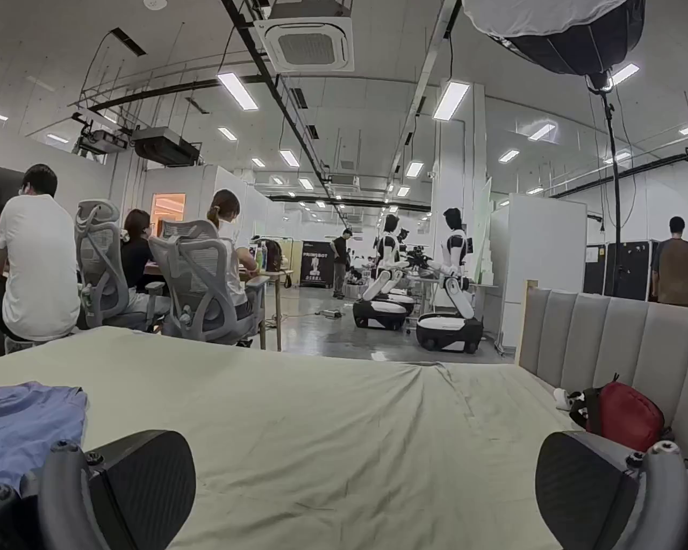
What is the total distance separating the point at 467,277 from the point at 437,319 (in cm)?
60.7

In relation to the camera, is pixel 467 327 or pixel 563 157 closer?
pixel 467 327

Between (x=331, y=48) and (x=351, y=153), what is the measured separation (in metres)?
5.368

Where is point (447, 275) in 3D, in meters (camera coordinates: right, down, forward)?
(1.062, 0.000, 3.024)

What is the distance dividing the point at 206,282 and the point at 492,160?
711.6 cm

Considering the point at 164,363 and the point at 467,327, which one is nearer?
the point at 164,363

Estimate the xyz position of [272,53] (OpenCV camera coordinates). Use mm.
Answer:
(-884, -2595, 2952)

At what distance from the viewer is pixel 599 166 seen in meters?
5.684

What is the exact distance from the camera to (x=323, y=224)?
803.4 centimetres

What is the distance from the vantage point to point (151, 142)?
5.608m

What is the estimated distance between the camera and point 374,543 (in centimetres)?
32.1

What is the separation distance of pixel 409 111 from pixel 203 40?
14.758 ft

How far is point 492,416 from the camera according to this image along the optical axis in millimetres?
713

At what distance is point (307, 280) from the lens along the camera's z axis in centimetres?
773.0

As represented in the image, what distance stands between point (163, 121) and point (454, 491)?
27.342 feet

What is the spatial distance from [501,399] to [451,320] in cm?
233.8

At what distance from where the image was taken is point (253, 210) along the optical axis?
7.837 metres

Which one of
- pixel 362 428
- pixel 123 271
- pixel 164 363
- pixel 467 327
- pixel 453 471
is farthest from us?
pixel 467 327

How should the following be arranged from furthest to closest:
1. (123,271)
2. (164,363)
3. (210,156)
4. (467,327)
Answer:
(210,156), (467,327), (123,271), (164,363)

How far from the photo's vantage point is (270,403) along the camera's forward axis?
0.761 m

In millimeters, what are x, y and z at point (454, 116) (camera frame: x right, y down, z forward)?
(2323, -3431, 5731)

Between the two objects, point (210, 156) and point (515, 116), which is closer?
point (515, 116)

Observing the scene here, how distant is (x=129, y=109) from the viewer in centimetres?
561.7
